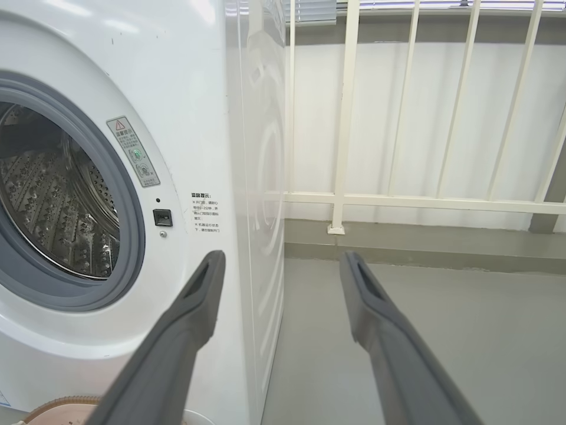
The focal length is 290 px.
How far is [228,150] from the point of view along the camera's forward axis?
0.998 ft

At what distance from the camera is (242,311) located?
0.371 m

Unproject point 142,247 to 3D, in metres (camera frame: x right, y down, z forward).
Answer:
(-0.189, 0.047, 0.379)

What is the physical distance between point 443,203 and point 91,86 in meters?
1.275

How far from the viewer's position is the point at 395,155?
1235mm

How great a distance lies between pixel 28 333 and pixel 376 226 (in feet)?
4.247

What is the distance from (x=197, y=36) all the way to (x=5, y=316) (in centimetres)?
55.6

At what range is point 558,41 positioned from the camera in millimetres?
1093

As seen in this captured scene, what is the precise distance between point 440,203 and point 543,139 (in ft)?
1.583

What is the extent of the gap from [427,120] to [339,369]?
104.1 centimetres

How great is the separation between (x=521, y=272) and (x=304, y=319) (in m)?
0.907

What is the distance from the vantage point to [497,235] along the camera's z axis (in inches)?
51.10

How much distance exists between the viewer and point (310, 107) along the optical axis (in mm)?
1269

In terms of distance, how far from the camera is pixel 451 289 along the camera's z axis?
1.031 metres

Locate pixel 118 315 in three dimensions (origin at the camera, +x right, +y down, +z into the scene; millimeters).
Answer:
(-254, 158, 423)

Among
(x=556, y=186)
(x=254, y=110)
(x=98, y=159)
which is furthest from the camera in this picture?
(x=556, y=186)

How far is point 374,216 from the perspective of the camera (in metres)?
1.428

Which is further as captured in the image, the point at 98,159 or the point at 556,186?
the point at 556,186

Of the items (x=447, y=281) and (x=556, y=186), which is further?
(x=556, y=186)

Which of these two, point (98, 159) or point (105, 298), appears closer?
point (98, 159)

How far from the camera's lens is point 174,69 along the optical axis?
0.284 meters

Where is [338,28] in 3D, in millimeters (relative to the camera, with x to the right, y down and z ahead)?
(211, -706, 1171)

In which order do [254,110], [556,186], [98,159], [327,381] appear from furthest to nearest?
[556,186], [327,381], [254,110], [98,159]
